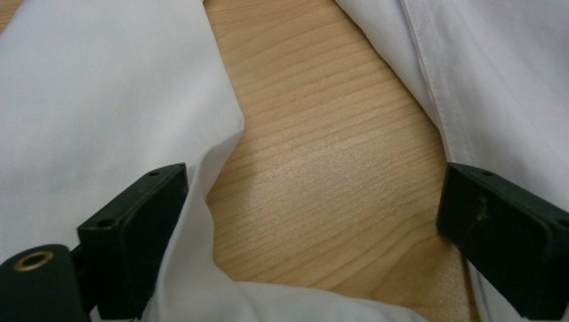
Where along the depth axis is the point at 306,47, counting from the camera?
5.4 in
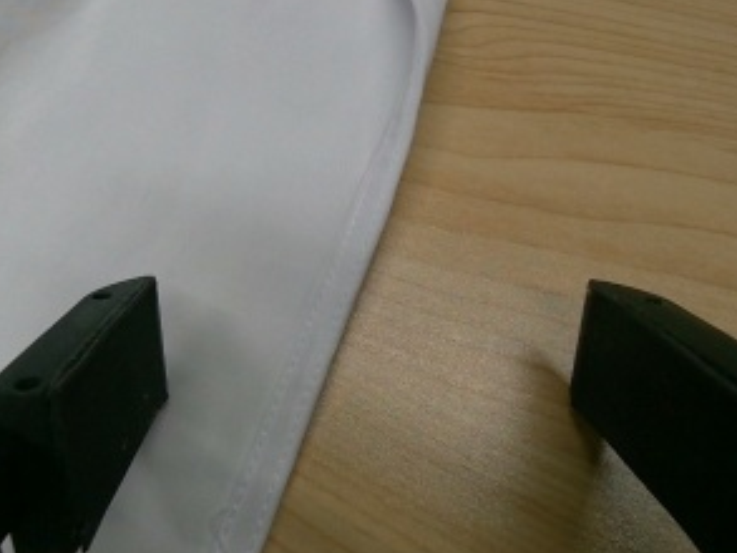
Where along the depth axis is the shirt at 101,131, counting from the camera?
5.1 in
